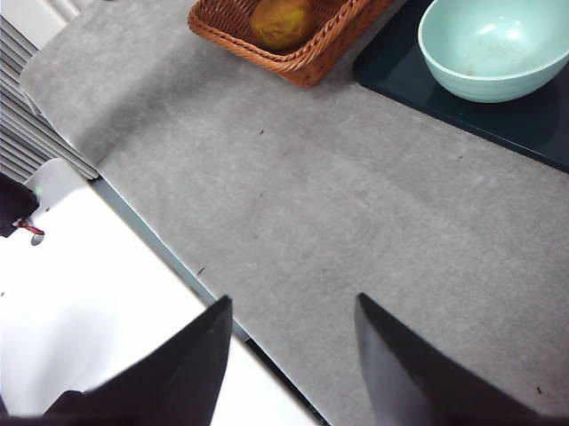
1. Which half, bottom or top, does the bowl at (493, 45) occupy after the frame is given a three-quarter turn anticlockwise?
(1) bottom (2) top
1
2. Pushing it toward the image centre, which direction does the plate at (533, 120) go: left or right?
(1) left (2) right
1
